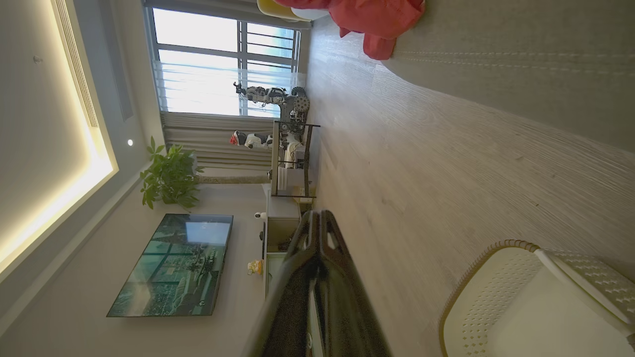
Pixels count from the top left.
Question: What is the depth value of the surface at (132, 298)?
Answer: 206.7cm

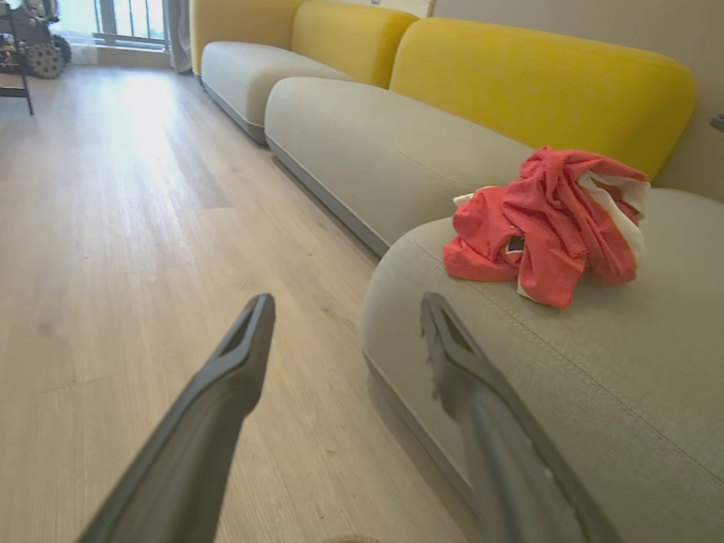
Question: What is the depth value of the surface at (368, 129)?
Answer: 103.4cm

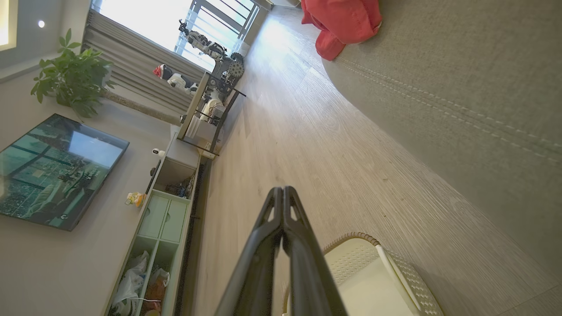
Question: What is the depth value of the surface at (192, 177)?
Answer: 229.3cm

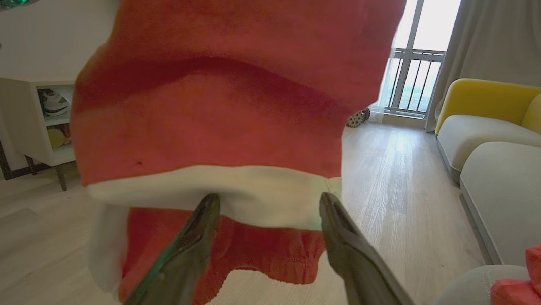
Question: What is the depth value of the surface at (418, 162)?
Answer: 200.5cm

